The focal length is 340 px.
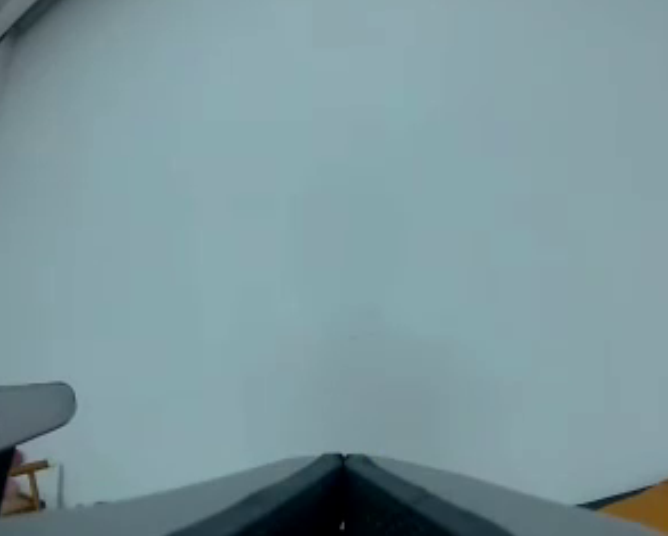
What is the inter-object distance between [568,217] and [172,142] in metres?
0.860

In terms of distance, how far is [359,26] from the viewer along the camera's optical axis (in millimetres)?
682

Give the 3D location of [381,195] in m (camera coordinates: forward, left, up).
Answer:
(0.616, -0.086, 0.134)

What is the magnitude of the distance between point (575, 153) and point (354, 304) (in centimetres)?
48.4

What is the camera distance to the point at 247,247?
2.229 feet

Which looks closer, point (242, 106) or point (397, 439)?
point (397, 439)

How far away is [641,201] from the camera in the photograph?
47.6cm

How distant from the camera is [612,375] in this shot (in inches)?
18.03

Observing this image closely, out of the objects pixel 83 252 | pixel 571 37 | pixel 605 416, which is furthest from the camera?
pixel 83 252

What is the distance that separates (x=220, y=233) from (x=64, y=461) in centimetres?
82.7

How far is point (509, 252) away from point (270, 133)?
0.527 metres

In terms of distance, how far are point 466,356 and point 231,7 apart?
102.3 cm

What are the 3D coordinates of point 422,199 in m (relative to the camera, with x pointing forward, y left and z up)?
(0.594, -0.157, 0.123)

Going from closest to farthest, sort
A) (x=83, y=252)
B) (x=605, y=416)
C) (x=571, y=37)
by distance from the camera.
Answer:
(x=605, y=416)
(x=571, y=37)
(x=83, y=252)

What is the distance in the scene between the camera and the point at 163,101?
31.79 inches

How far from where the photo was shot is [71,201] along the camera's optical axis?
85.3cm

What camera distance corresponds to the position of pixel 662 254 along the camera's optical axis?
45.4 cm

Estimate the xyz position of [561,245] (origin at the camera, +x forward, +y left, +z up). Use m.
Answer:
(0.514, -0.383, 0.043)

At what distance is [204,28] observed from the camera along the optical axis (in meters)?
0.814

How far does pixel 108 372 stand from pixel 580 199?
3.531ft

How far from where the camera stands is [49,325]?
822mm

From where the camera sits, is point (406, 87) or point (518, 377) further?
point (406, 87)
